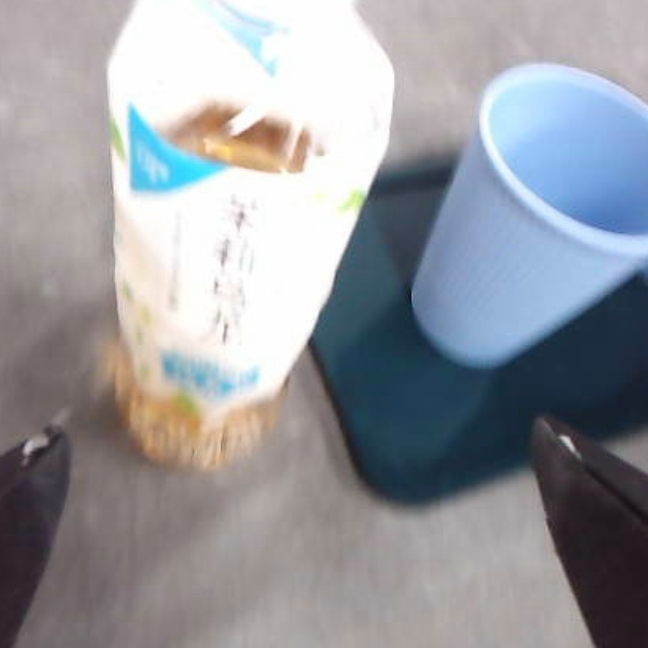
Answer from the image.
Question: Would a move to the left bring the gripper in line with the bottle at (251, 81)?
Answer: Yes.

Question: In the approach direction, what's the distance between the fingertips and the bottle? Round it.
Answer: 0.04 m.

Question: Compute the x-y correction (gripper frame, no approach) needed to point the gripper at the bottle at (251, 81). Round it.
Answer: 0.01 m to the left and 0.06 m up.

